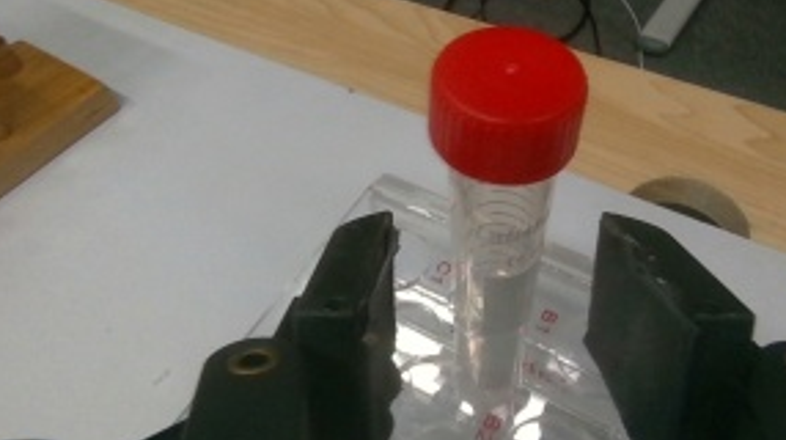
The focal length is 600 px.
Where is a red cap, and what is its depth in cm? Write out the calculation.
Location: (507, 94)
Opposite edges: (430, 105), (584, 105)
Span in the image = 584 − 430 = 154 px
True span ≈ 2.0 cm
Distance = focal length × true span / span in the image = 600 × 2.0 / 154 = 7.8 cm
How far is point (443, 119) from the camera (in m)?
0.08
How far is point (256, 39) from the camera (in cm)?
33.4
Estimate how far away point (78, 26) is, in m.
0.32
